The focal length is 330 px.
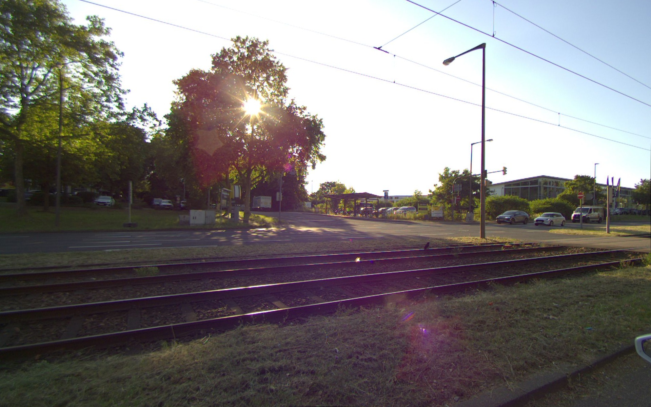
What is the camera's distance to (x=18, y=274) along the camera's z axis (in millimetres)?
6965

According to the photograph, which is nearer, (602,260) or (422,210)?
(602,260)

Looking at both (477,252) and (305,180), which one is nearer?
(477,252)

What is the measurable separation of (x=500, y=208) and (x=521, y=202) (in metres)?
5.34

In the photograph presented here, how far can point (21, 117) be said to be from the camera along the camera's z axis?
2319cm

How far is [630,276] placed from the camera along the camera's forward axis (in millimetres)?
6845

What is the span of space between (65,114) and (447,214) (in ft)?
136

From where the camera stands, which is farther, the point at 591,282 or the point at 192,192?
the point at 192,192

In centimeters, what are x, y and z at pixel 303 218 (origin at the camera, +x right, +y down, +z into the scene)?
(-288, 141, 3970)

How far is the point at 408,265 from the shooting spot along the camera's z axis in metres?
8.91

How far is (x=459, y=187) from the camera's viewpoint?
44.9 meters

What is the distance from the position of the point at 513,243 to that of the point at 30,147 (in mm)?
38703

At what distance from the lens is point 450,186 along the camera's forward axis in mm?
46390

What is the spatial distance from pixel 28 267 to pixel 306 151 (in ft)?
117

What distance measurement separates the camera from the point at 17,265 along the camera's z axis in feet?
24.9

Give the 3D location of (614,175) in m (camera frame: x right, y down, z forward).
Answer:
(62.59, -6.36, 72.81)

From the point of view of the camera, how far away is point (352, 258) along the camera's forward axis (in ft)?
34.0

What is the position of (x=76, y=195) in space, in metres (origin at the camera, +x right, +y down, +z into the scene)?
(-31.32, -1.25, 41.58)

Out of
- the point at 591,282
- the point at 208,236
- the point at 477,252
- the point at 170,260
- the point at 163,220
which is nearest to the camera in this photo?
the point at 591,282

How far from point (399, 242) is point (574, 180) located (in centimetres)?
7205

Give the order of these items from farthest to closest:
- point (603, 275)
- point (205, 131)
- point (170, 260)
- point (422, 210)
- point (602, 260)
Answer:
point (422, 210), point (205, 131), point (602, 260), point (170, 260), point (603, 275)

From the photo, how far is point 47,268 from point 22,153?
99.5ft

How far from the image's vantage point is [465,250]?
38.6 feet
